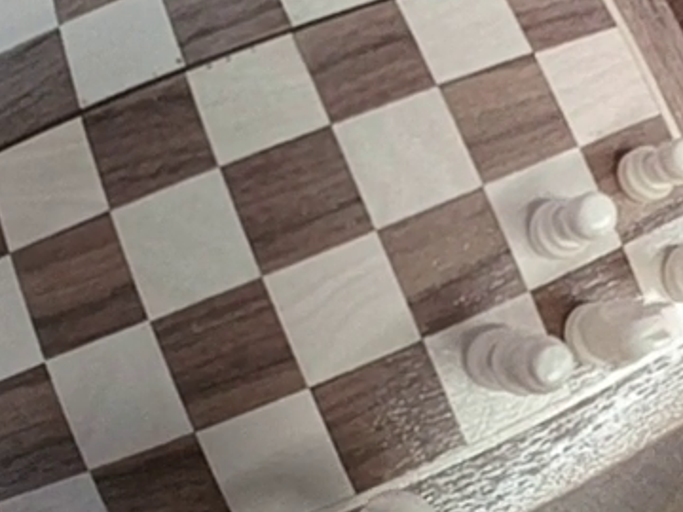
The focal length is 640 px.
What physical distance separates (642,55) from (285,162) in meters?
0.110

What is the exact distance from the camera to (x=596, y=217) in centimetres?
13.5

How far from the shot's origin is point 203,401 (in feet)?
0.501

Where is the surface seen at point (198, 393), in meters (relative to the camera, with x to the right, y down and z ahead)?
(-0.035, 0.034, 0.153)

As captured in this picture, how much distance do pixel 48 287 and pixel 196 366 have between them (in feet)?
0.144

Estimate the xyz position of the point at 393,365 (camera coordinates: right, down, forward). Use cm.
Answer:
(1.3, 2.7, 15.6)

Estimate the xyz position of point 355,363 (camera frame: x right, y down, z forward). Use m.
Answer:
(0.003, 0.026, 0.156)

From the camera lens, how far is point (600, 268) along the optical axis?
16.1cm

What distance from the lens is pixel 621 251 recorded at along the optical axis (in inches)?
6.38

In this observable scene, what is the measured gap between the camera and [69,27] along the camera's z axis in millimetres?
162

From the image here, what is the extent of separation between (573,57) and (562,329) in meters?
0.077

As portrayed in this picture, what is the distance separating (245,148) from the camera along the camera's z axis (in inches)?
6.30

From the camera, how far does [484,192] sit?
6.38 inches

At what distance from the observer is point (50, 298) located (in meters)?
0.153

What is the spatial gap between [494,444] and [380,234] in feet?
0.201

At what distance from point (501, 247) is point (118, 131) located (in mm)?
104

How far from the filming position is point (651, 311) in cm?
12.4
